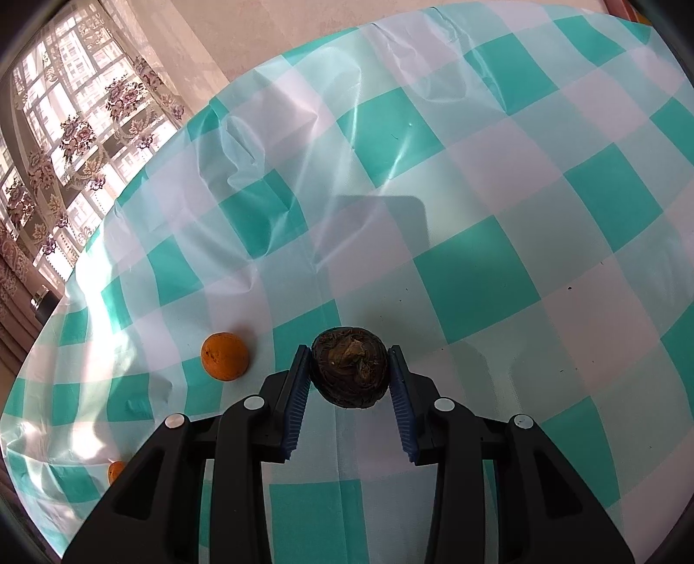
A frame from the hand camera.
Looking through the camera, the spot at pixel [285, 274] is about 0.20 m away.
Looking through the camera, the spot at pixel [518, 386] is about 0.10 m away.
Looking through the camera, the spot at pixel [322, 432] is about 0.13 m away.
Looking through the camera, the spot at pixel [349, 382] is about 0.10 m away.
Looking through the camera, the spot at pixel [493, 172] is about 0.14 m away.
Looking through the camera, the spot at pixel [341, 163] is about 0.17 m away.
